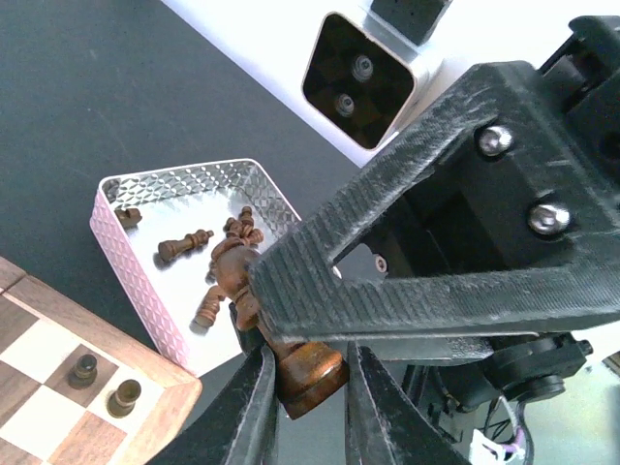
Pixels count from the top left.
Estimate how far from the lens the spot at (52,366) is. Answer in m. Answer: 0.232 m.
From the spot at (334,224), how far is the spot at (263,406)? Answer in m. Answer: 0.038 m.
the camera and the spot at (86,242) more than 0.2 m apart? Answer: Yep.
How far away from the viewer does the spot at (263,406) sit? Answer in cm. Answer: 6.6 cm.
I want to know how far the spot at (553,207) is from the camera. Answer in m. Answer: 0.082 m.
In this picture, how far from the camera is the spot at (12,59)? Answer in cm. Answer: 39.2 cm.
